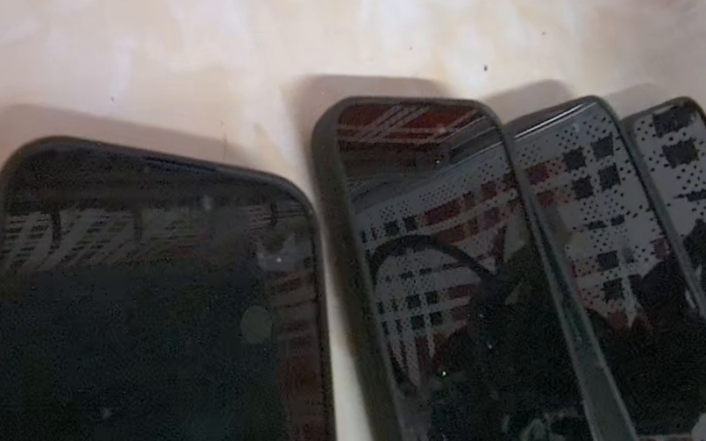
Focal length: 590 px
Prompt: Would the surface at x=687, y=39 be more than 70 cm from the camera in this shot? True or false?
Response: false

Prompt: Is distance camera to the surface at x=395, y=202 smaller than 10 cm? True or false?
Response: false

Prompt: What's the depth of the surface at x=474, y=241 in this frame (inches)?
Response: 7.1

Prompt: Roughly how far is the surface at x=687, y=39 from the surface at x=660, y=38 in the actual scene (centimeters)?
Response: 3.2

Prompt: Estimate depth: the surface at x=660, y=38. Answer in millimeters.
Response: 344

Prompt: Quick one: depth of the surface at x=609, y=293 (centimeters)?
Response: 22.0

